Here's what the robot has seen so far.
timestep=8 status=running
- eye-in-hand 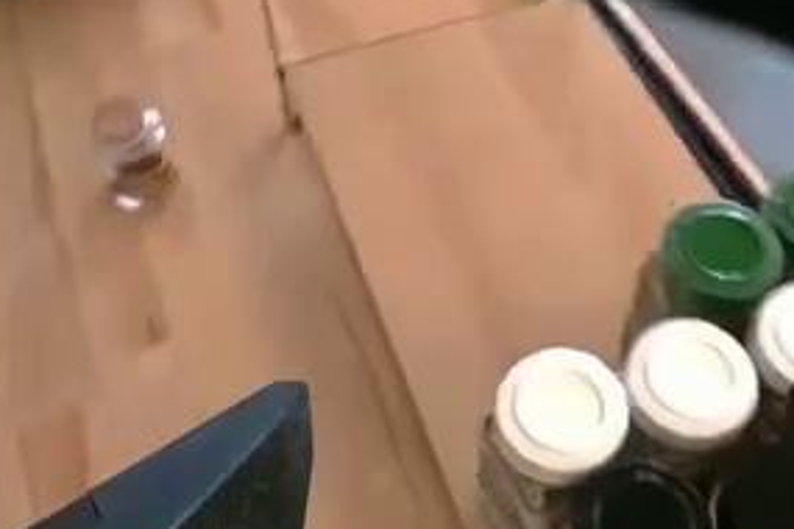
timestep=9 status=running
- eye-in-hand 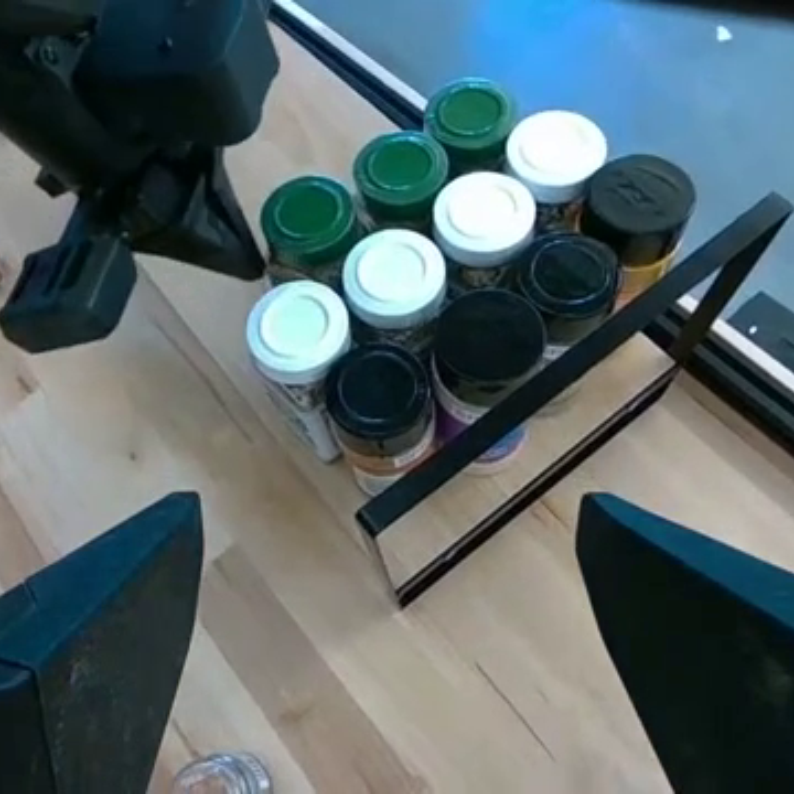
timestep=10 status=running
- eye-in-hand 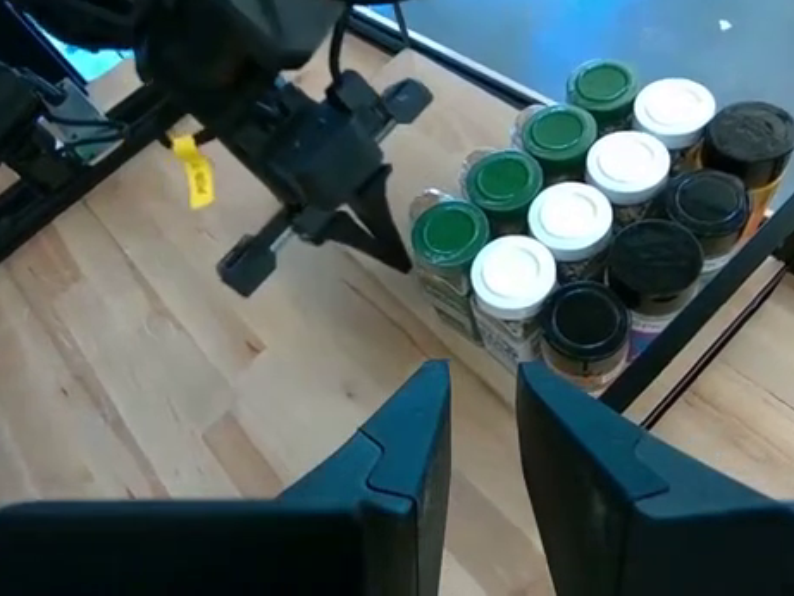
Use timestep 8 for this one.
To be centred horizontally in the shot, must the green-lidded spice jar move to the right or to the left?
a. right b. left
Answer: b
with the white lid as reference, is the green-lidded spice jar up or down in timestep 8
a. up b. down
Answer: a
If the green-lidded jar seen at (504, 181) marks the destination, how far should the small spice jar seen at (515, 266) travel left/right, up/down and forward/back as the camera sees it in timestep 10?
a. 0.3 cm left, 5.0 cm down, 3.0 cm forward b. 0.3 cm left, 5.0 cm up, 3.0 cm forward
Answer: b
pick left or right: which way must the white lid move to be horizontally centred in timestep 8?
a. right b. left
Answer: b
